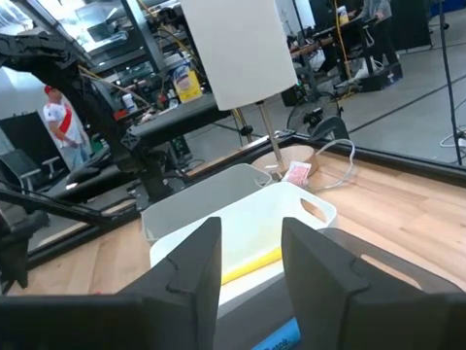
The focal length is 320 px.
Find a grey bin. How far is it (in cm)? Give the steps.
Location: (239, 181)
Endpoints: (142, 229), (259, 170)
Size in the image = sqrt((259 - 142)^2 + (229 - 170)^2) = 131 px
Real size ≈ 20.5 cm
Depth = focal length * real size / size in the image = 320 * 20.5 / 131 = 50.1 cm
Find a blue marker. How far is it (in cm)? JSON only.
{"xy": [288, 330], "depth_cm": 24.3}
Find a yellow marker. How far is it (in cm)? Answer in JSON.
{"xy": [273, 257], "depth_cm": 34.4}
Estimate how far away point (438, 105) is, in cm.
289.1
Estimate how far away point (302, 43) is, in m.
5.10
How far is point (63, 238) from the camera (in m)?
0.77
